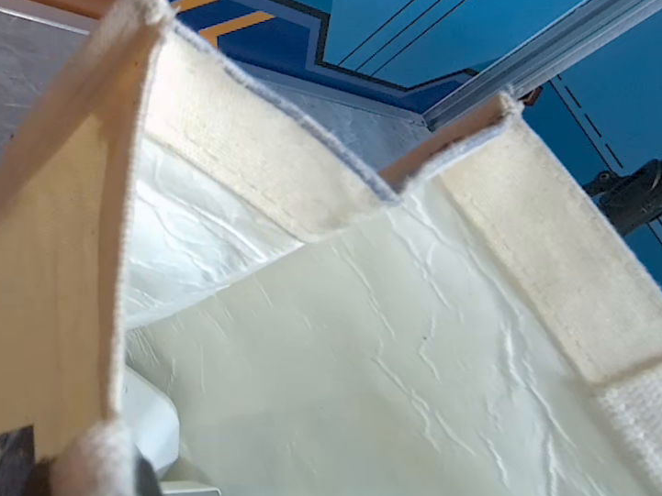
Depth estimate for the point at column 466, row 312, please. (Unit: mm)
I'd estimate 250 mm.
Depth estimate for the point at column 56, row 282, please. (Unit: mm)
I'd estimate 112 mm.
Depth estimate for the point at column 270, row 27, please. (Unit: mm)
I'd estimate 754 mm.
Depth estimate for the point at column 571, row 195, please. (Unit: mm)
I'd estimate 225 mm.
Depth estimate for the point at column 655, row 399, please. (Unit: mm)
I'd estimate 236 mm.
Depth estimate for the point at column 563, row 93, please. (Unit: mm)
I'd estimate 1103 mm.
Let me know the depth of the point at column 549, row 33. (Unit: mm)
I'd estimate 1029 mm.
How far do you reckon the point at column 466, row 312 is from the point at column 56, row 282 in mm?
Straight line: 167 mm.
